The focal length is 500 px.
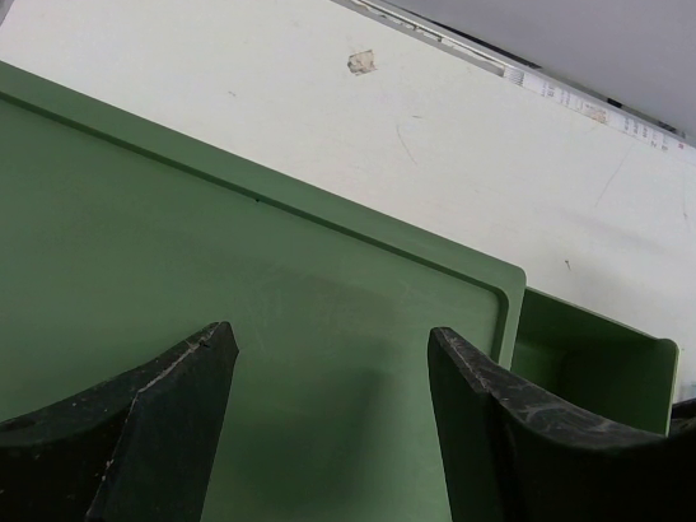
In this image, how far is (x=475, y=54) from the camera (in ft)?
1.695

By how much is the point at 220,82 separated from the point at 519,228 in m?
0.291

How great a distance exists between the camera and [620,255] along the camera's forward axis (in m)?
0.491

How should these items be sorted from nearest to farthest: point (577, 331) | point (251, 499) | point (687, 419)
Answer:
point (251, 499), point (577, 331), point (687, 419)

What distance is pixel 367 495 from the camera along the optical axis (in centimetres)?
15.0

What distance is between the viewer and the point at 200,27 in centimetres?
41.7

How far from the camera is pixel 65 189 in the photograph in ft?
0.485

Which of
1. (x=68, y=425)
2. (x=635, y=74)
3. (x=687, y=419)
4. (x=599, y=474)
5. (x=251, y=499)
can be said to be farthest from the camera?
(x=635, y=74)

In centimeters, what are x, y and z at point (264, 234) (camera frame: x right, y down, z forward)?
(-2.7, -0.8, 16.1)

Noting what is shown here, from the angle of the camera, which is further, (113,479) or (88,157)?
(88,157)

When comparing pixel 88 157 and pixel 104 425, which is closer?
pixel 104 425

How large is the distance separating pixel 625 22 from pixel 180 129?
41.5cm

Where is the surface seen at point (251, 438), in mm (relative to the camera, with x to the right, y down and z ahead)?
(-29, 53, 146)

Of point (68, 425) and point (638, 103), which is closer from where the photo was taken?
point (68, 425)

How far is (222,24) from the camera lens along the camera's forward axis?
0.424 m

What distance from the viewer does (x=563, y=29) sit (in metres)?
0.495

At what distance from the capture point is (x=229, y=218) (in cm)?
15.9

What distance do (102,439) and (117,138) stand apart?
0.350 ft

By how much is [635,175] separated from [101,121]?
20.93 inches

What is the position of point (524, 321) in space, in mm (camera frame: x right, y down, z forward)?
(81, 28, 227)

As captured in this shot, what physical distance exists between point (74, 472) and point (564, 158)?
519 mm

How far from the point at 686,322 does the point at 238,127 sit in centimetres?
46.9

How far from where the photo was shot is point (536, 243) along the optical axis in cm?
46.4
